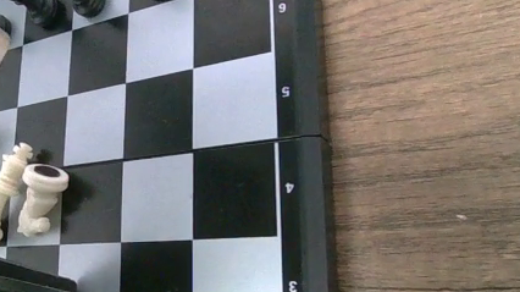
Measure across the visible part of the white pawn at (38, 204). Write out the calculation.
Physical size ≈ 3.1 cm
Opposite edges: (31, 236), (48, 166)
Size in the image = √((48 − 31)² + (236 − 166)²) = 72 px
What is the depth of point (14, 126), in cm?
22.3
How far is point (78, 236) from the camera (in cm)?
19.3
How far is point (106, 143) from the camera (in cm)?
19.5
